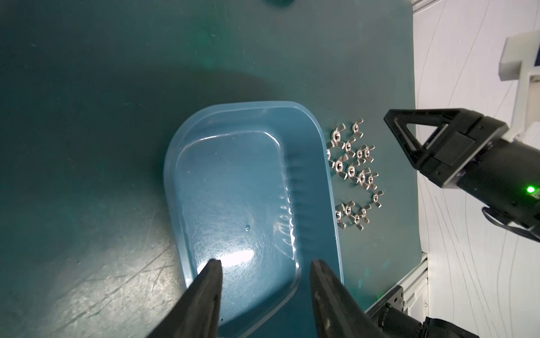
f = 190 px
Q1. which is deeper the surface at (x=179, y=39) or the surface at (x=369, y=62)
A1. the surface at (x=369, y=62)

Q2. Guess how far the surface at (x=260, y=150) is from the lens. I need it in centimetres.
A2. 23.2 cm

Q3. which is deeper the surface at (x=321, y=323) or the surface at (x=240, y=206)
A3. the surface at (x=240, y=206)

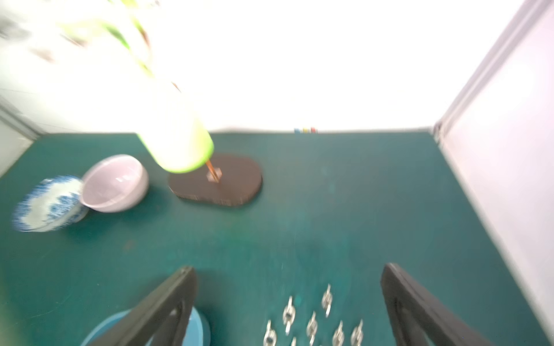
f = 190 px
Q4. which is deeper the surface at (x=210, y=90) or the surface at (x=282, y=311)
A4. the surface at (x=210, y=90)

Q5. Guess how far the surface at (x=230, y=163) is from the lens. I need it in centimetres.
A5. 47.7 cm

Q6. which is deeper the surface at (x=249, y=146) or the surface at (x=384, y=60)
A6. the surface at (x=249, y=146)

